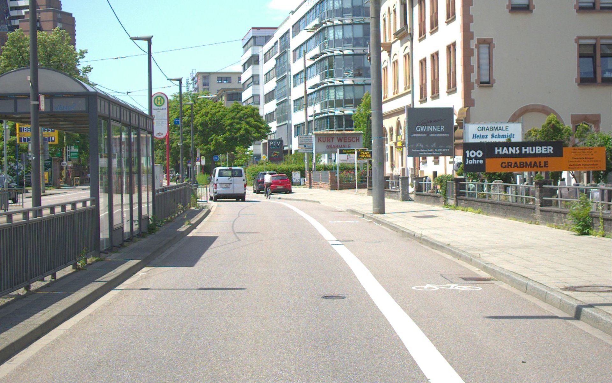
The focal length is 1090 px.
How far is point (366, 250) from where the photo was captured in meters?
20.5

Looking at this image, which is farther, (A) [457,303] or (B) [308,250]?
(B) [308,250]

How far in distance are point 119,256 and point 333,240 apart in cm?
712

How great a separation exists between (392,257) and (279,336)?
29.2 feet

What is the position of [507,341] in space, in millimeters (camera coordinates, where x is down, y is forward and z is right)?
(1365, 9768, 1818)

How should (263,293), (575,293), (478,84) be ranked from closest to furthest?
(575,293), (263,293), (478,84)

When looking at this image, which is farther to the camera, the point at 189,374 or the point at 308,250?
the point at 308,250

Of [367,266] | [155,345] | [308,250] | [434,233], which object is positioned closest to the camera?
[155,345]

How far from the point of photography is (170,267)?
16.8 m

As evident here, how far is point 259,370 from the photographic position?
8.25m

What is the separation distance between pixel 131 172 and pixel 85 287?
6776 mm

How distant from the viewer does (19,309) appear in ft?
36.1

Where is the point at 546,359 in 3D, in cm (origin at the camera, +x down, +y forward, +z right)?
(139, 886, 196)

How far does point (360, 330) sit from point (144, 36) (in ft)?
57.7

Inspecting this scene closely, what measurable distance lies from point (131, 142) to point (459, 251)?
625cm

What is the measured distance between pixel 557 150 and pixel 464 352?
28.3m

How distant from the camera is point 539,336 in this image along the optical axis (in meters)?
10.0

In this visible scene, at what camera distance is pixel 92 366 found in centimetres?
851

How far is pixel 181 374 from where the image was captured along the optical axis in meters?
8.05

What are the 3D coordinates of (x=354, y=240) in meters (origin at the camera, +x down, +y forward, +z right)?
(1.12, 23.50, 1.10)

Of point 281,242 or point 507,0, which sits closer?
point 281,242

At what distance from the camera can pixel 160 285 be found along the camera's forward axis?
46.7ft

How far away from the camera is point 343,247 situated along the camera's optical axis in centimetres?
2098
